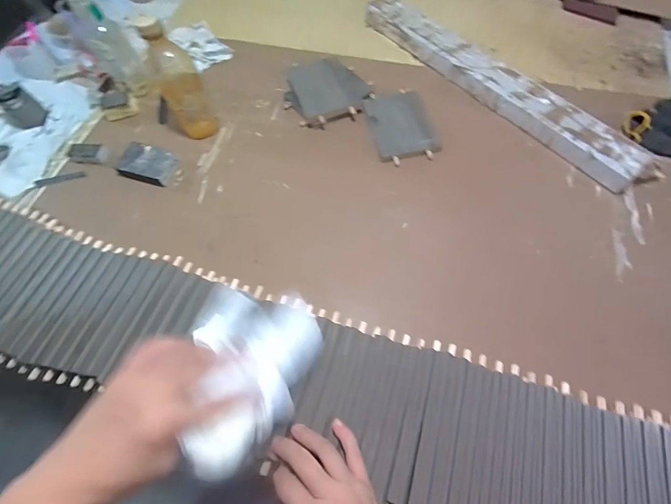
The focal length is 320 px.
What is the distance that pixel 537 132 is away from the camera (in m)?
0.615

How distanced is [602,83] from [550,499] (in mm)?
792

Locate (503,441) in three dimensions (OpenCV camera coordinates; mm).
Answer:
(173, 195, 334)

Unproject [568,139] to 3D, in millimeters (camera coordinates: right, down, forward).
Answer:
(414, -200, 576)

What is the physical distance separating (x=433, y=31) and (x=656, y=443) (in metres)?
0.782

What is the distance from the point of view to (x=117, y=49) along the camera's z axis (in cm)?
66.9

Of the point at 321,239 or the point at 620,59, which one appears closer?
the point at 321,239

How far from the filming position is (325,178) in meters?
0.611

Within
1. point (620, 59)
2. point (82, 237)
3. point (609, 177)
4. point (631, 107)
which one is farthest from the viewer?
point (620, 59)

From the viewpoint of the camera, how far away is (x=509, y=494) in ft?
1.034

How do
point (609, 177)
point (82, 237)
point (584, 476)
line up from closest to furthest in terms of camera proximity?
point (584, 476) → point (82, 237) → point (609, 177)

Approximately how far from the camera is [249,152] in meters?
0.643

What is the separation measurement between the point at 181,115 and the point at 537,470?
29.33 inches

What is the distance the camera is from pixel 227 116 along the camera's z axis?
2.249 ft

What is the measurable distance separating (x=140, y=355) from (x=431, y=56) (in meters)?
0.768

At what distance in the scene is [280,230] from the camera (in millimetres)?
573

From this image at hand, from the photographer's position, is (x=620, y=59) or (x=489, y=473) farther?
(x=620, y=59)

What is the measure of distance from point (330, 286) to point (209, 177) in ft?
1.023

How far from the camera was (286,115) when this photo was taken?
68.1cm

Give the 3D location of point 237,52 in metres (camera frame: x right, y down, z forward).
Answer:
(-0.236, -0.482, 0.783)

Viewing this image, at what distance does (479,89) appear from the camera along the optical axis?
65.4 cm

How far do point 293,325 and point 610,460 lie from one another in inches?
13.54

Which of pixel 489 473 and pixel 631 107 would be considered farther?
pixel 631 107
